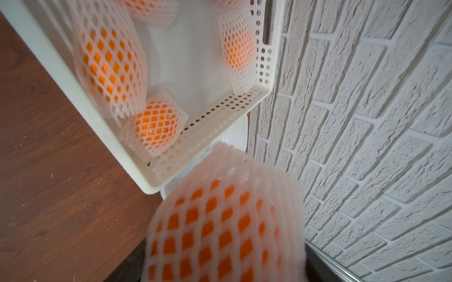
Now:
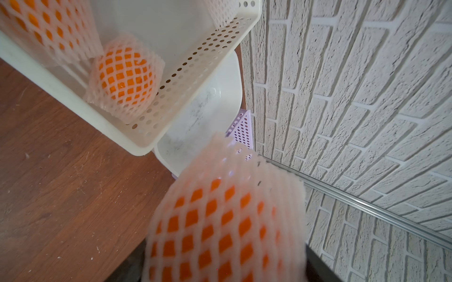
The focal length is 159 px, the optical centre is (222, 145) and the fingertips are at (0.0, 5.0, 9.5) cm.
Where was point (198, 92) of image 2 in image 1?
[211, 144]
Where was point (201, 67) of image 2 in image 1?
[217, 123]
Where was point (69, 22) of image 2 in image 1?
[132, 91]
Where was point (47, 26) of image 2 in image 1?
[116, 93]
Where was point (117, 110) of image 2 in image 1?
[141, 150]
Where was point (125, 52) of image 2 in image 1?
[161, 108]
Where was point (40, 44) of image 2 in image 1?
[107, 103]
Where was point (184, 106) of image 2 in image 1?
[197, 154]
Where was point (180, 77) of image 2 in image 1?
[197, 128]
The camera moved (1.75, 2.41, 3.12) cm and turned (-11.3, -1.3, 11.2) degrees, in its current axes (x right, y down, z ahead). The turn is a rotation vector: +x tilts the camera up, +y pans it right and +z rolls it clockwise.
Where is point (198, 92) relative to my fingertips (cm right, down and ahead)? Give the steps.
Match in image 1: (211, 144)
Lens distortion: small, but non-square pixels can throw off triangulation
Depth: about 24.2 cm
Right of the camera: about -3.6 cm
Down from the camera: about -7.6 cm
From the fingertips = (right, down, depth) - fingertips = (-3.6, -7.6, 24.2) - (0.0, 5.0, 9.5) = (-3.6, -12.6, 14.7) cm
Is that point where the fingertips would close? no
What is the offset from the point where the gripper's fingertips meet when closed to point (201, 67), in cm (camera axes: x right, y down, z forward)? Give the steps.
Match in image 1: (217, 123)
Lens distortion: small, but non-square pixels can throw off triangulation
Depth: about 26.2 cm
Right of the camera: about -3.4 cm
Down from the camera: about -12.1 cm
From the fingertips = (right, down, depth) - fingertips = (-3.4, -12.1, 26.2) - (0.0, 5.0, 9.5) = (-3.4, -17.1, 16.7) cm
Is that point where the fingertips would close? no
